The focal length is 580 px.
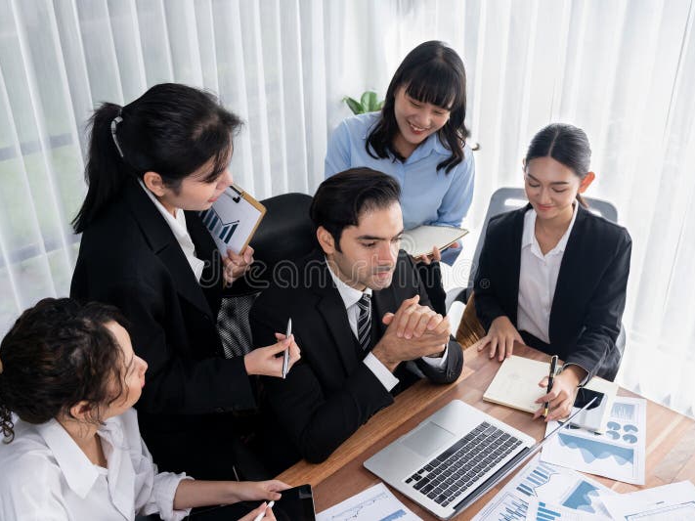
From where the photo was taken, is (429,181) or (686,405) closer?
(429,181)

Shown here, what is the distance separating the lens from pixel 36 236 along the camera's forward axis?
92.9 inches

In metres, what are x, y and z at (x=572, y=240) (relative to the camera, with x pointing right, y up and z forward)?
(0.75, 0.07, 1.94)

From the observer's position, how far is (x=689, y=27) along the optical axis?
238cm

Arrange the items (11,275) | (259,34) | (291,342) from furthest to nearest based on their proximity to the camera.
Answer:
(259,34), (11,275), (291,342)

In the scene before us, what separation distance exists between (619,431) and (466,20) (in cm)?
244

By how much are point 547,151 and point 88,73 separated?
1830 millimetres

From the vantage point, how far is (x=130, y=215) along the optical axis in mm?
1447

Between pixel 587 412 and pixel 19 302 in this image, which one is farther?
pixel 19 302

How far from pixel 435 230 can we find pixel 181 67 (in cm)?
140

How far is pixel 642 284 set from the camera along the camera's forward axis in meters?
2.87

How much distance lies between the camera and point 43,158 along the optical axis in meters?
2.30

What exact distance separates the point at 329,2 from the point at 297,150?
2.71ft

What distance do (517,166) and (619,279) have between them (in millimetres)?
1465

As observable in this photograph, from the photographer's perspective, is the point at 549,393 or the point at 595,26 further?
the point at 595,26

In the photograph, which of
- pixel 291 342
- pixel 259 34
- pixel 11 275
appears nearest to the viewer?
pixel 291 342

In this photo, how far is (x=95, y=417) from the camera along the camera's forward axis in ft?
3.91

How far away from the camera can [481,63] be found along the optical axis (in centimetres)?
318

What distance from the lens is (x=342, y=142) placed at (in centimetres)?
244

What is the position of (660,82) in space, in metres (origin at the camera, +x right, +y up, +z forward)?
(1.37, 0.78, 2.54)

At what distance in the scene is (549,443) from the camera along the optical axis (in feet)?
4.74

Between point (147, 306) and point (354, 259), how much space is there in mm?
548

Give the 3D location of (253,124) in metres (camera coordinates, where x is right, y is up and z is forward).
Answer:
(-0.49, 0.71, 3.02)
